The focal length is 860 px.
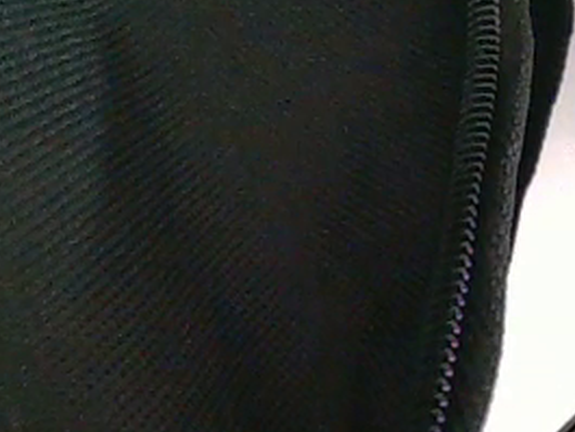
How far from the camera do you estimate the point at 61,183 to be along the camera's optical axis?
0.111 meters

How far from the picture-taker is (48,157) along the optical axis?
11.2 centimetres

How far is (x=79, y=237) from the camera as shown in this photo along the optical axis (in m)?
0.109

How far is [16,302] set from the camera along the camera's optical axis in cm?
10.3

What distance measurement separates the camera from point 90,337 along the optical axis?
4.08 inches

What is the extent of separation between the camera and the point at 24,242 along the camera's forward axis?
0.106m

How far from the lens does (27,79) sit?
0.116 metres

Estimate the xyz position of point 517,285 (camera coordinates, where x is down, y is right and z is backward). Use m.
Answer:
(0.022, 0.073, -0.263)

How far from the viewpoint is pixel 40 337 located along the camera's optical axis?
0.102 metres

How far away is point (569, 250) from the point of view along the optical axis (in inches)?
10.70
